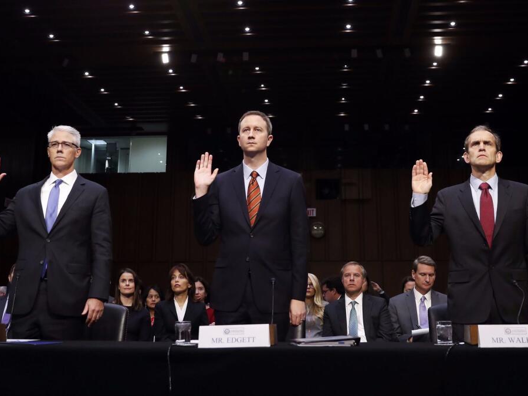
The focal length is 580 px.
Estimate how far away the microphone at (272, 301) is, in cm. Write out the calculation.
Edge pixels: (273, 277), (271, 324)
Physical size across the line of sight ~ 18.4 cm
Size in pixels = sqrt((273 - 271)**2 + (324 - 277)**2) = 47 px
Depth = focal length * physical size / size in pixels = 580 * 18.4 / 47 = 227.1 cm
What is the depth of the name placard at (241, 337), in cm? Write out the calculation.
Edge pixels: (198, 336), (275, 334)
Physical size across the line of sight ~ 21.4 cm
Size in pixels = sqrt((275 - 198)**2 + (336 - 334)**2) = 77 px
Depth = focal length * physical size / size in pixels = 580 * 21.4 / 77 = 161.2 cm
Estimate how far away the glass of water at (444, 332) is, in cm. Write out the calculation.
Edge pixels: (444, 320), (444, 345)
Physical size across the line of sight ~ 7.6 cm
Size in pixels = 345 - 320 = 25 px
Depth = focal length * physical size / size in pixels = 580 * 7.6 / 25 = 176.3 cm
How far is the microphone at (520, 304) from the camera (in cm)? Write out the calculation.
Edge pixels: (518, 280), (519, 324)
Physical size across the line of sight ~ 17.0 cm
Size in pixels = sqrt((519 - 518)**2 + (324 - 280)**2) = 44 px
Depth = focal length * physical size / size in pixels = 580 * 17.0 / 44 = 224.1 cm
